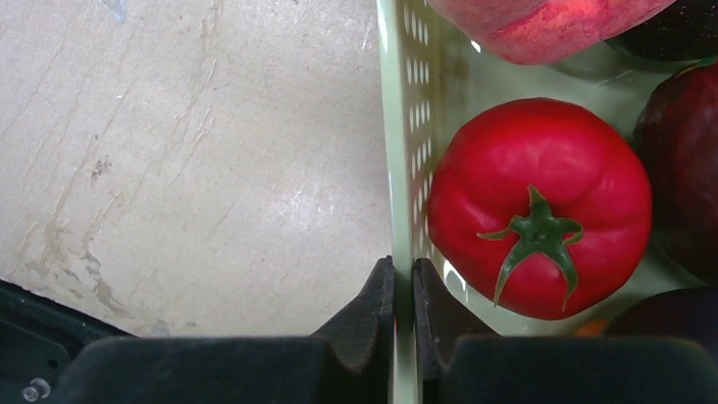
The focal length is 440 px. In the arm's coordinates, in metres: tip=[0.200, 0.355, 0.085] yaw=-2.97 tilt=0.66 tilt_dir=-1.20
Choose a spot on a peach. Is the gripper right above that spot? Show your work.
Peach: pixel (533, 16)
Where the gripper would land: (430, 227)
Gap right in the picture ≈ 0.036 m
Gap up in the picture ≈ 0.076 m
Picture right, in the arm's axes = (cos(yaw), sin(yaw)) = (cos(-2.97), sin(-2.97)) = (-0.985, -0.171)
Picture up, in the arm's axes = (-sin(yaw), cos(yaw)) = (0.171, -0.985)
Move = gap right × picture right + gap up × picture up = 0.036 × (-0.985, -0.171) + 0.076 × (0.171, -0.985) = (-0.022, -0.081) m
New position = tip + move = (0.200, 0.355) + (-0.022, -0.081) = (0.178, 0.274) m
Distance to move = √((-0.022)² + (-0.081)²) = 0.084 m
Lined up (within 0.02 m)? 0.084 ≥ 0.02, so no
